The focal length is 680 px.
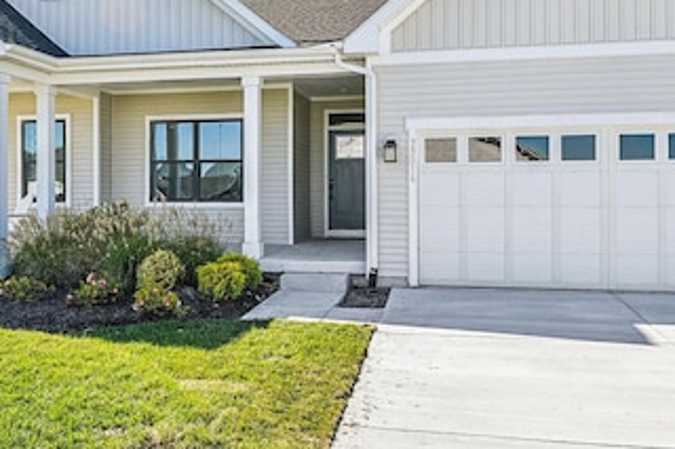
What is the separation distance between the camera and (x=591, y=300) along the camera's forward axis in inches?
351

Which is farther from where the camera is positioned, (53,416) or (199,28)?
(199,28)

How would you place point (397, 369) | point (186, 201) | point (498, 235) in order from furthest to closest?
point (186, 201) → point (498, 235) → point (397, 369)

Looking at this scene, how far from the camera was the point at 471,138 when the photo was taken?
9621 mm

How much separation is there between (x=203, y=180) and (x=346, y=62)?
426 cm

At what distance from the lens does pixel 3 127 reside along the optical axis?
31.5 feet

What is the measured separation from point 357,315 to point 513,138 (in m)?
3.48

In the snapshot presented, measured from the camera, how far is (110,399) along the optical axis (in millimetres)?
4809

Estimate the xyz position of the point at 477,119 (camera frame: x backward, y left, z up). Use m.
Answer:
(-9.47, -1.92, 1.48)

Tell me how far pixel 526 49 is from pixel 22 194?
9.74 m

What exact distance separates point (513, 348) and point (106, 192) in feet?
29.5

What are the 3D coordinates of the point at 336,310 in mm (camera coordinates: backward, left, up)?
(-8277, 28, -999)

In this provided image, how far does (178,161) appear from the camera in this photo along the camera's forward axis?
42.5ft

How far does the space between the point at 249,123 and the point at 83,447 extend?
6.87m

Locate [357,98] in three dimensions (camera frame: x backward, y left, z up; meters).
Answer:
(-13.19, -0.38, 2.49)

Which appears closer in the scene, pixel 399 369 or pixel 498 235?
pixel 399 369

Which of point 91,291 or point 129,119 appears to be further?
point 129,119

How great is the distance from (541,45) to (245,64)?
4286 mm

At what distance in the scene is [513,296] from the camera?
30.0 feet

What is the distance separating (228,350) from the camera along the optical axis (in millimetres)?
6231

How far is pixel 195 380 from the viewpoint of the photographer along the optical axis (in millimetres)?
5367

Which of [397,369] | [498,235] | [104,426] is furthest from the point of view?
[498,235]

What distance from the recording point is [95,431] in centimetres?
428
